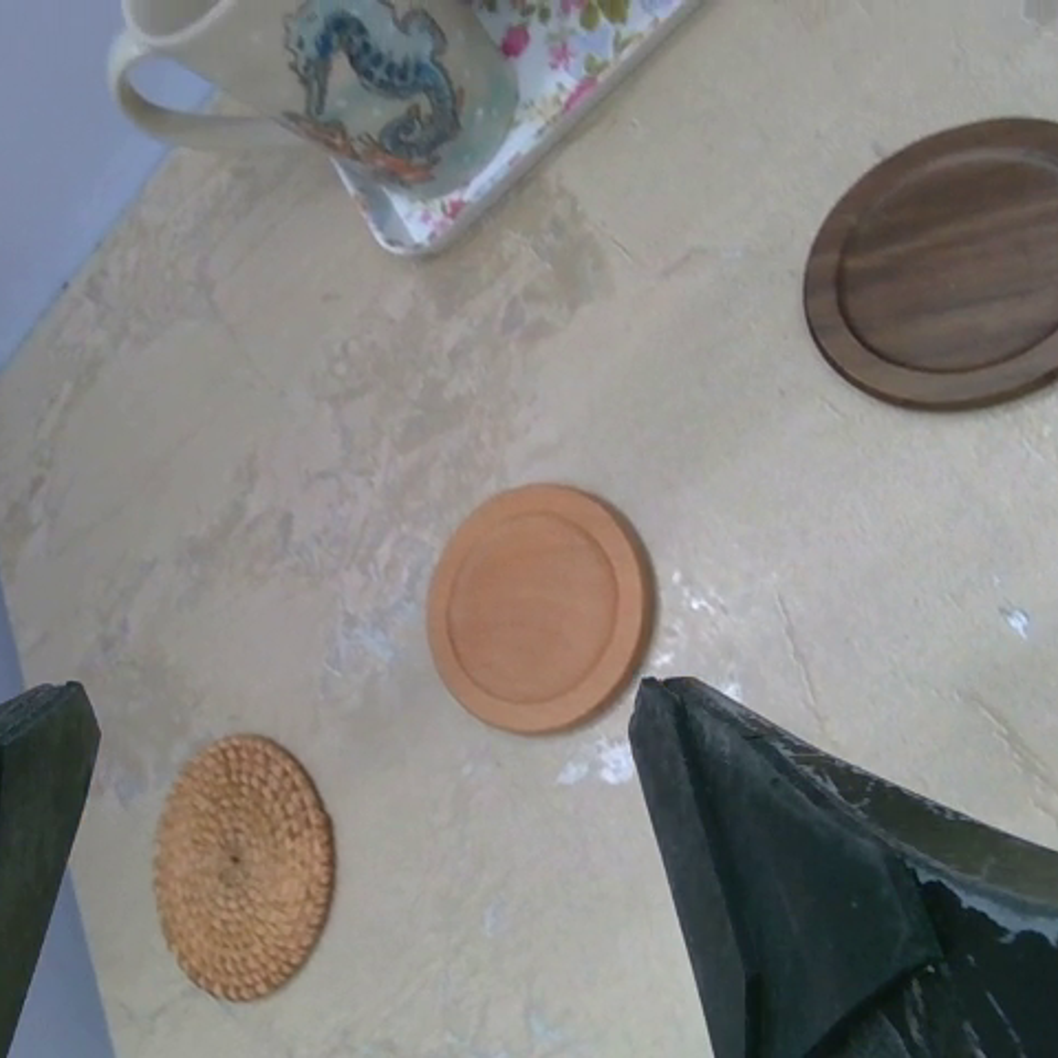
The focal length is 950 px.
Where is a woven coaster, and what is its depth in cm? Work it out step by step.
Location: (243, 827)
Edges: (244, 737), (244, 999)
Span in the image = 999 − 737 = 262 px
Actual span ≈ 10.6 cm
Distance = focal length × actual span ÷ span in the image = 950 × 10.6 ÷ 262 = 38.4 cm
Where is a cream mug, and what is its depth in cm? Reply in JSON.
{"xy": [380, 78], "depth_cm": 34.2}
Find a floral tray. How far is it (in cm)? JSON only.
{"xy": [576, 54], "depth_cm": 38.4}
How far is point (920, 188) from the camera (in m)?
0.289
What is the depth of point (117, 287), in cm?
56.4
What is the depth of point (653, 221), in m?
0.350
